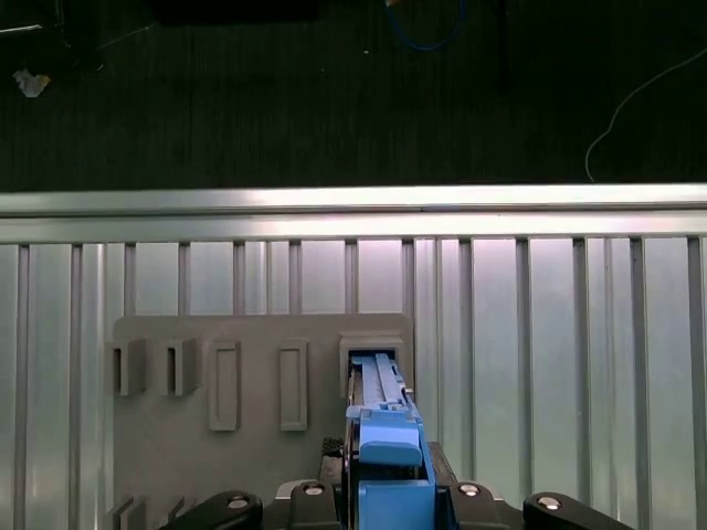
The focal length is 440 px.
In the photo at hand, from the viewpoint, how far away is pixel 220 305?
30.8cm

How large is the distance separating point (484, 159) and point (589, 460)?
94.0 centimetres

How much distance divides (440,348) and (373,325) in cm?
5.0

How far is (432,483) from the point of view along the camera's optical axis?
11.4 centimetres

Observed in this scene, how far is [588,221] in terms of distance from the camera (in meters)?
0.30

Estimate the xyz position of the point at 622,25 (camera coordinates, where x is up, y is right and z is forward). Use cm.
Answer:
(64.4, 70.7, 113.7)

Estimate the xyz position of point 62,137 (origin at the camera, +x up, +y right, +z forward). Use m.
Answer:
(0.357, -0.781, 1.157)

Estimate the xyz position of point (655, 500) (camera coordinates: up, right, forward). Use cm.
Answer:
(-15.8, 20.7, 29.6)

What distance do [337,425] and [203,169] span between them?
99.6 cm

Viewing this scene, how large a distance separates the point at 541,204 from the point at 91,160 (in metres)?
1.21

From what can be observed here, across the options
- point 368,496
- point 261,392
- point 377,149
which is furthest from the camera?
point 377,149

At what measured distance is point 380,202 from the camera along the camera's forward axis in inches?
12.09

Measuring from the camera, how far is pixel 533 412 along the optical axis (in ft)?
0.99

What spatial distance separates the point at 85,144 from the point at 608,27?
4.653ft

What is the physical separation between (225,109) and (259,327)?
1.00 m

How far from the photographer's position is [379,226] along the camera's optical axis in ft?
1.01

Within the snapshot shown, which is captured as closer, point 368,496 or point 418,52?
point 368,496

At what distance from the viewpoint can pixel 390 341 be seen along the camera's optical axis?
0.27m

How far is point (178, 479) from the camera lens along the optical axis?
299 millimetres

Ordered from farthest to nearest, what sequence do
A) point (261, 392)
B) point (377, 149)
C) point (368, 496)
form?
point (377, 149) → point (261, 392) → point (368, 496)

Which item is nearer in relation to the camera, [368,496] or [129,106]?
[368,496]

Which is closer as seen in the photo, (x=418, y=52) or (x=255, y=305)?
(x=255, y=305)

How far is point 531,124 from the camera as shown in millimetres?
1126
